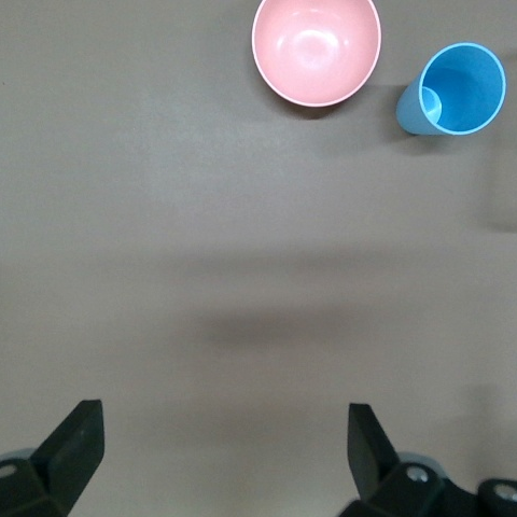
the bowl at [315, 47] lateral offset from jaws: 8.0 centimetres to the right.
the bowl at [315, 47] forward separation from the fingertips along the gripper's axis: 33.7 centimetres.
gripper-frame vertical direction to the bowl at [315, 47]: Up.
